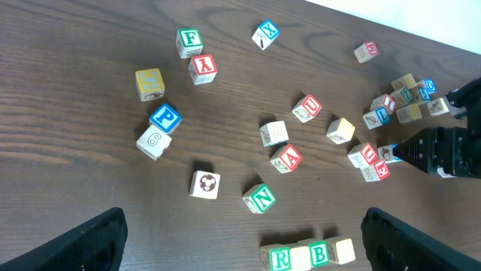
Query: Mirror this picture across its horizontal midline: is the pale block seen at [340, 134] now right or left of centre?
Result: Right
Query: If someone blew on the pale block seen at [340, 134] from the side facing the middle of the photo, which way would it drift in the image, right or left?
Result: Right
